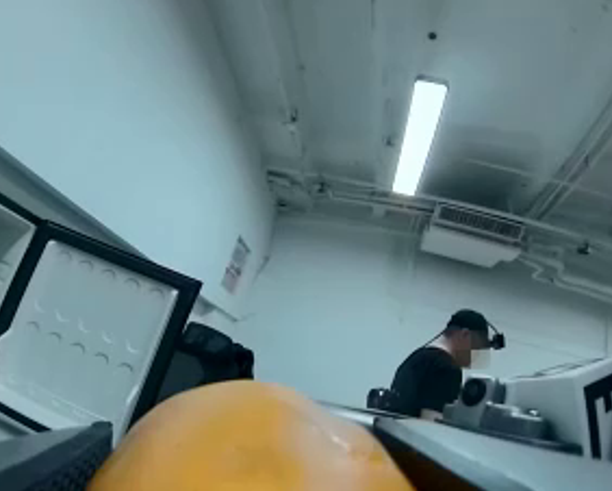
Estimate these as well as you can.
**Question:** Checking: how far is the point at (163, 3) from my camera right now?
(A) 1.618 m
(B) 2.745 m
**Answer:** A

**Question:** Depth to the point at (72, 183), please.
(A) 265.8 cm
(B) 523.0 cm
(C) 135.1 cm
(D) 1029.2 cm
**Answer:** C

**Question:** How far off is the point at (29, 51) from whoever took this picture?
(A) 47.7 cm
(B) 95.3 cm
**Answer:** B

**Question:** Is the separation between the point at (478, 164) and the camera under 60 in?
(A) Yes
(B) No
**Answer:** B

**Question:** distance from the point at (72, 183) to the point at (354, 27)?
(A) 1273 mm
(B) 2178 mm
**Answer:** B

